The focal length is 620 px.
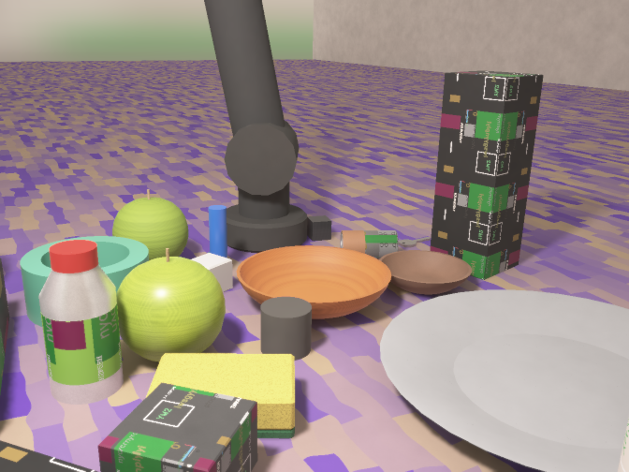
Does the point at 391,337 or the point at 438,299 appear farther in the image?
the point at 438,299

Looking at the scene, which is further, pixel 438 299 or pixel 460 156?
pixel 460 156

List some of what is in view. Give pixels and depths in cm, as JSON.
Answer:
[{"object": "box", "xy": [485, 167], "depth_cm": 62.3}, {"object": "cylinder", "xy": [285, 326], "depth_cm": 47.4}, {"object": "plate", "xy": [521, 373], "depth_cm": 46.8}]

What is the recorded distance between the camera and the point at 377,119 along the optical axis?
1.815 metres

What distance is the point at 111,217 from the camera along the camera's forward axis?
83.4 centimetres

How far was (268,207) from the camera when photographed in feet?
2.351

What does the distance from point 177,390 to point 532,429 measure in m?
0.225

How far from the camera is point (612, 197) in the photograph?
998 mm

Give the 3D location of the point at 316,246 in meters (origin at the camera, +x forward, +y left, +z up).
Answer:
(0.642, -0.002, -0.011)

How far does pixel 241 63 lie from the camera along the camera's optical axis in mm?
666

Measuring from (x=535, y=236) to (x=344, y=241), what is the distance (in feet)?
0.894

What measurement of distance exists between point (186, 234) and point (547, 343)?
367 mm

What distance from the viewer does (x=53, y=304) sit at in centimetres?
39.9

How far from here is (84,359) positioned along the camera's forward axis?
41.2 cm

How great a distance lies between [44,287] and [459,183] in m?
0.416

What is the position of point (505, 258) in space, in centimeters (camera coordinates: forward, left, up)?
(67.2, -20.4, -2.4)

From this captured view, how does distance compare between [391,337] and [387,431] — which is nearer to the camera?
[387,431]

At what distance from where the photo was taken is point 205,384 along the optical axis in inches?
15.66
